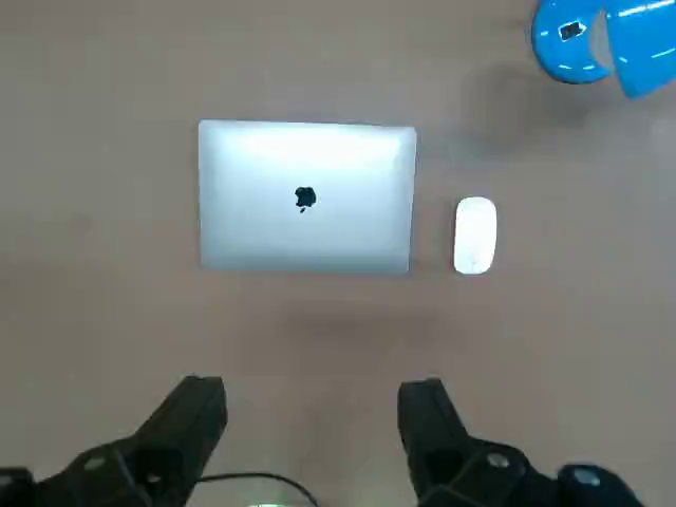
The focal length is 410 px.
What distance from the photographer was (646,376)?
64.1 cm

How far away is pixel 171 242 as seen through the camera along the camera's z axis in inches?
23.76

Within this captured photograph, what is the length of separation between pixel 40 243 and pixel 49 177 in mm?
99

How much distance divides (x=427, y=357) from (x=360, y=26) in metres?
0.488

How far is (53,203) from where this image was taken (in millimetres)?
593

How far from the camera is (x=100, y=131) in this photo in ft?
1.886

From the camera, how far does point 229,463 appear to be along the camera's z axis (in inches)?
26.38

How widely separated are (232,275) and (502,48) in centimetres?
49.8

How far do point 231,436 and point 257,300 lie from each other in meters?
0.236

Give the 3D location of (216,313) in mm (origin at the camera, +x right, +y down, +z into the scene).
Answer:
(-191, 84, 623)

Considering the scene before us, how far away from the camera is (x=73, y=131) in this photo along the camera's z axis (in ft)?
1.885

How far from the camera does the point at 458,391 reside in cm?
64.5

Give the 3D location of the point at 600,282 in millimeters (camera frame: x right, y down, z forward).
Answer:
(392, 37, 613)

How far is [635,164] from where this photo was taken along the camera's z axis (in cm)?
58.1

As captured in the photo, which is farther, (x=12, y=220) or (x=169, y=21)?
(x=12, y=220)

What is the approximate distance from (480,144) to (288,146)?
0.270 meters

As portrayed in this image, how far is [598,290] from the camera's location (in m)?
0.615

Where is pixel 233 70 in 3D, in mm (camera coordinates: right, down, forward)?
(-148, -259, 561)

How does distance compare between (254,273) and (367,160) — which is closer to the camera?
(367,160)

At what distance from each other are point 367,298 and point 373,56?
0.343m
